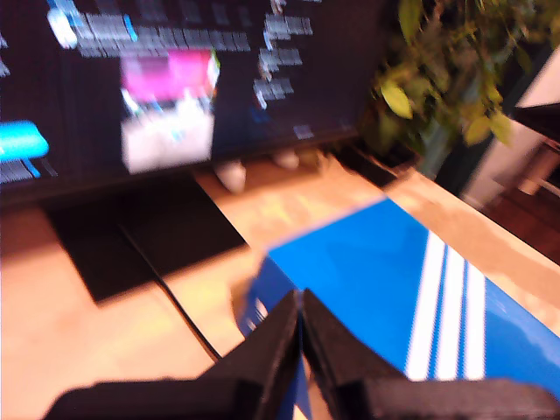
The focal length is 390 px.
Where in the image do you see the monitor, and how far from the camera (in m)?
(176,79), 0.329 m

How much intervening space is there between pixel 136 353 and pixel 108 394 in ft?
1.12

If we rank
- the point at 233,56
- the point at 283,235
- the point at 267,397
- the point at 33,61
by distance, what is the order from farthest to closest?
the point at 283,235 → the point at 233,56 → the point at 33,61 → the point at 267,397

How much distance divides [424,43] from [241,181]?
338 mm

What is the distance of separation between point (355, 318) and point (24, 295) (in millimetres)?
306

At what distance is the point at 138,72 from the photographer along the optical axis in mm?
305

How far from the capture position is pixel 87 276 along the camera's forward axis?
0.40 metres

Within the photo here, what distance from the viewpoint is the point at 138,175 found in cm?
35.9

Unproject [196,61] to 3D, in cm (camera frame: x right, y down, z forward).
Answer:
(-7.8, -13.1, 33.1)

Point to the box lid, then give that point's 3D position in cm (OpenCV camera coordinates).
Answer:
(376,290), at (7.7, 6.4, 35.0)

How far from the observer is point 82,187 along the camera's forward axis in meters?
0.33

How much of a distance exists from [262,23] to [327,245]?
0.688 feet

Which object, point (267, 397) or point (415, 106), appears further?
point (415, 106)

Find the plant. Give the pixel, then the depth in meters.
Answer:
[446,79], 0.587 meters

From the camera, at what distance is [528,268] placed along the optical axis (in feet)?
2.14

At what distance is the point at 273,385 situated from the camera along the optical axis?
82 mm

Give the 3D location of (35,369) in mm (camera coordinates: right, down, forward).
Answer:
(-210, 126, 328)

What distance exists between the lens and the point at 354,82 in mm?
482

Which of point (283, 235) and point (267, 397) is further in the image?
point (283, 235)

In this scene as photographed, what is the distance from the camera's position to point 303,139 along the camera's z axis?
1.584ft
